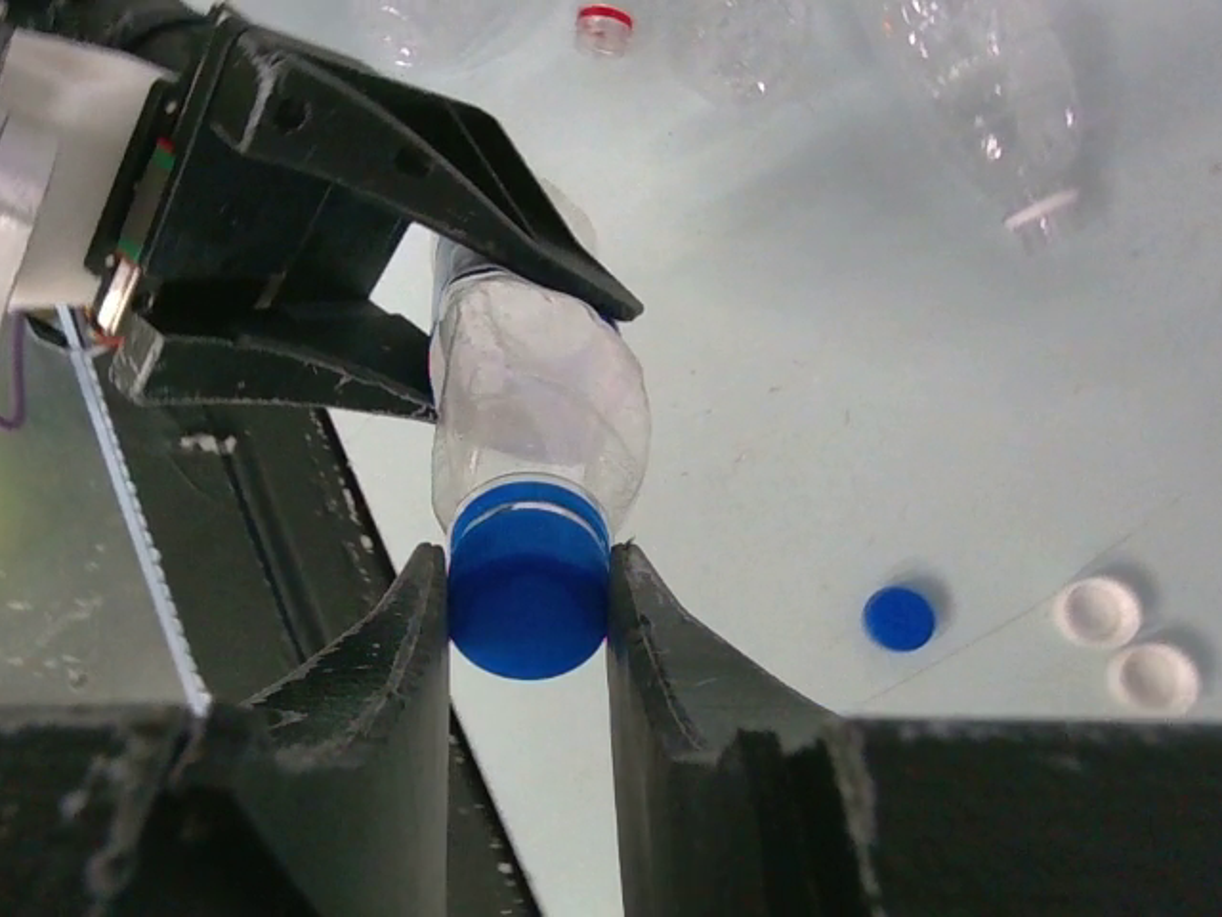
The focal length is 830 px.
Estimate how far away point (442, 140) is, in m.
0.225
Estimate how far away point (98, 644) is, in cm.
46.4
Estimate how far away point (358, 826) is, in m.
0.061
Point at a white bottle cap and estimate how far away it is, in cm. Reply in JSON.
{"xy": [1095, 602], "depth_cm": 36.9}
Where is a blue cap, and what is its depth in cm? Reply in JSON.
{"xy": [527, 574], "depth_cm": 12.9}
